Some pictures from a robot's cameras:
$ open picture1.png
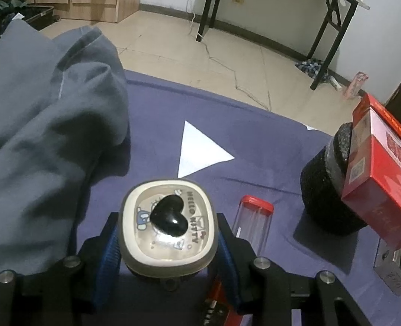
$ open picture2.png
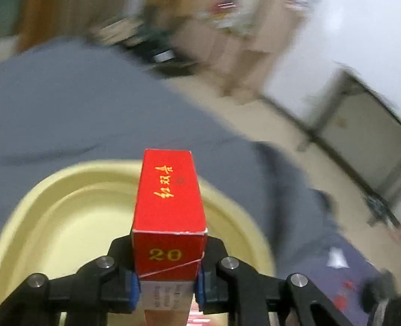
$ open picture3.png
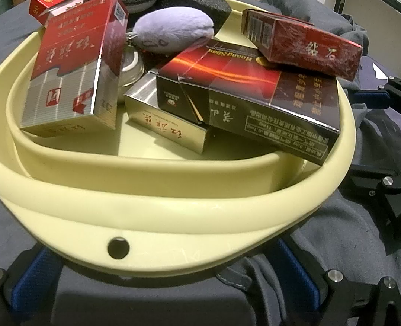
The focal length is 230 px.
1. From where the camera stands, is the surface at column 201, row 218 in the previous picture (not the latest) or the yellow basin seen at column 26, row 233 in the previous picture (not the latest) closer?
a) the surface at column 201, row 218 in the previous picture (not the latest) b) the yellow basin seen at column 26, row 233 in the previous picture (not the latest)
a
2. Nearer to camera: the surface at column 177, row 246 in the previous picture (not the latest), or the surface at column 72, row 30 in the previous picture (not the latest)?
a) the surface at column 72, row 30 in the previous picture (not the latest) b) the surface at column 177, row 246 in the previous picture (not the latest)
b
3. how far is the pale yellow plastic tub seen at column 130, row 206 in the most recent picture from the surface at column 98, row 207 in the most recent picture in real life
11 millimetres
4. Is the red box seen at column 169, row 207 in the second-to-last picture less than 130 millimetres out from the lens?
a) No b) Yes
b
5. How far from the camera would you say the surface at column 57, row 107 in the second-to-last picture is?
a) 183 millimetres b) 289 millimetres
b
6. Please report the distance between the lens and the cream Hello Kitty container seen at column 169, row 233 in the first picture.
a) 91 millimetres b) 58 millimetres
a
